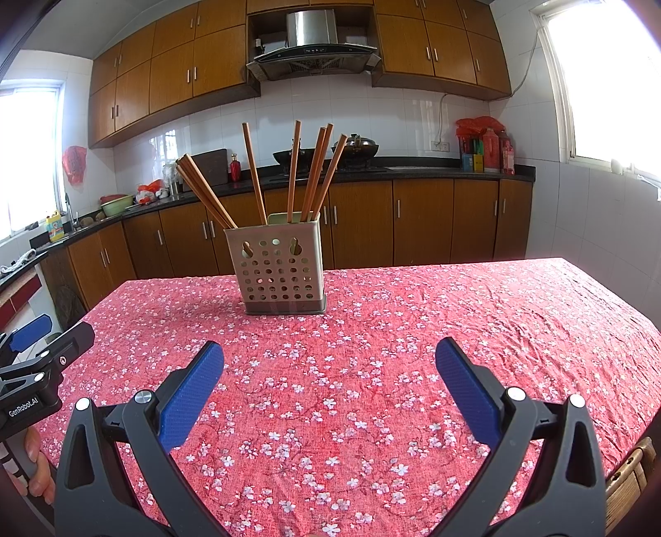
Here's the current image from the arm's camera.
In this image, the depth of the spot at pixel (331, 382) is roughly 9.9 in.
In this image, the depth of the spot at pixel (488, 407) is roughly 2.3 in.
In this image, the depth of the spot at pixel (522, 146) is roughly 54.2 in.
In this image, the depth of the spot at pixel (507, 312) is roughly 12.9 in.
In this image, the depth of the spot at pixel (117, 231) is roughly 52.4 in.
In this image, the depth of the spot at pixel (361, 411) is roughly 8.4 in.
